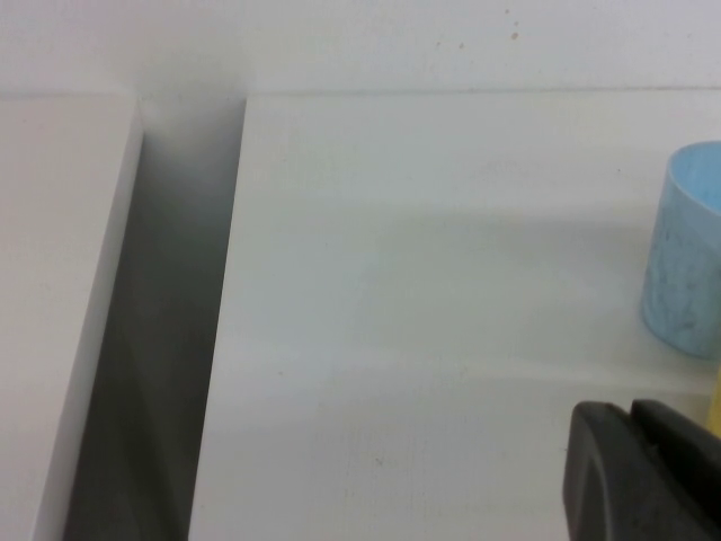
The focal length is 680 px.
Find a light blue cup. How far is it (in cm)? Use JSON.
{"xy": [687, 254], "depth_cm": 30.8}
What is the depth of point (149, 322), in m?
0.706
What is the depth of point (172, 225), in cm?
63.8
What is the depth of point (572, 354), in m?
0.342
